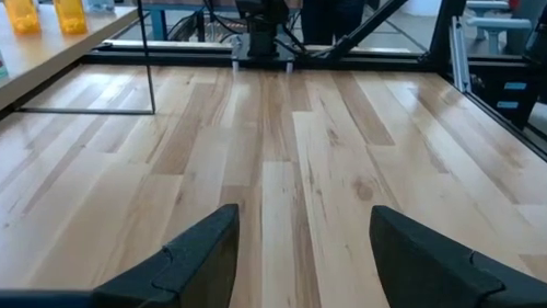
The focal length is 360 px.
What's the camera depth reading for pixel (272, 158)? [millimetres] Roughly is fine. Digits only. 428
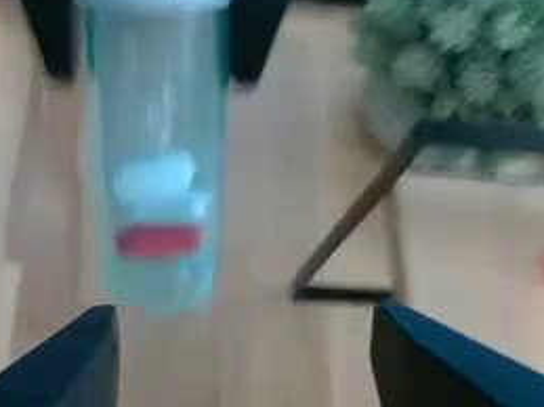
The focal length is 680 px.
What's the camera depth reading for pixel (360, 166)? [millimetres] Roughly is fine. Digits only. 459
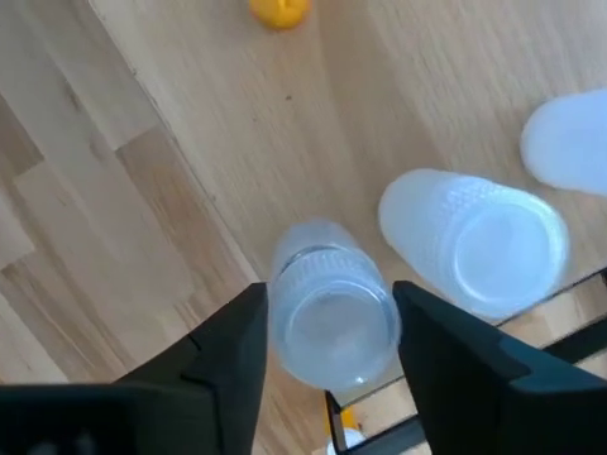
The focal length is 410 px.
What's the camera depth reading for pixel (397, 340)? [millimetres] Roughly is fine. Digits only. 96
